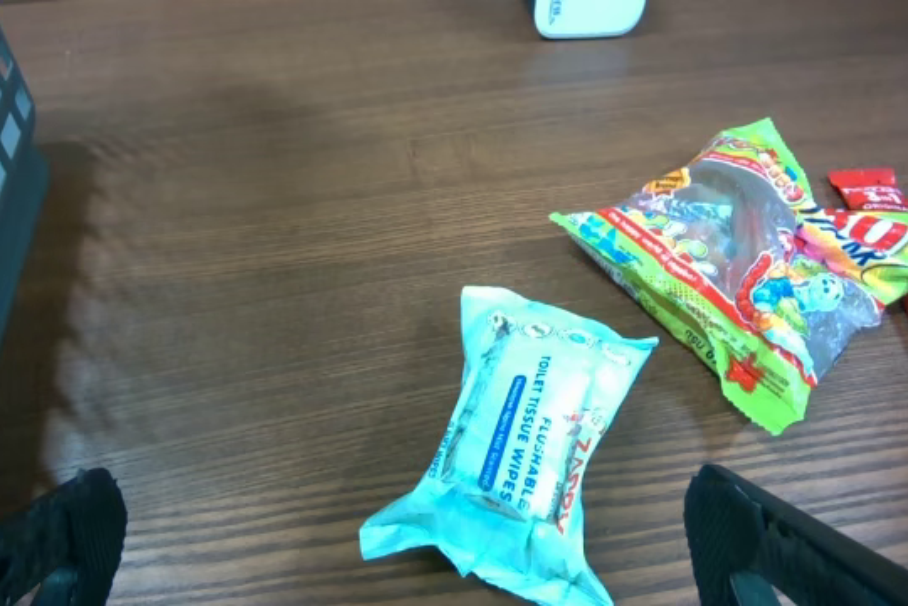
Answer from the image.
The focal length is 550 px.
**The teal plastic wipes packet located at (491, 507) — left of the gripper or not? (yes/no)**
No.

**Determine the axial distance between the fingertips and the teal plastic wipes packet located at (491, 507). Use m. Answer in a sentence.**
The approach depth from the fingertips to the teal plastic wipes packet located at (491, 507) is about 0.055 m.

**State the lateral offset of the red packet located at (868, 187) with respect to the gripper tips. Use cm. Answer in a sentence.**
The lateral shift required before the jaws line up with the red packet located at (868, 187) is 26.8 cm right.

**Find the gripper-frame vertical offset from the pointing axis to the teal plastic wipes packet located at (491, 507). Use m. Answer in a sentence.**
The up/down move of the end effector in its own frame that lines it up with the teal plastic wipes packet located at (491, 507) is 0.061 m down.

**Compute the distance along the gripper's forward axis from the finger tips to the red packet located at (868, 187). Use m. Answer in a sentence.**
The axial distance from the jaws to the red packet located at (868, 187) is 0.243 m.

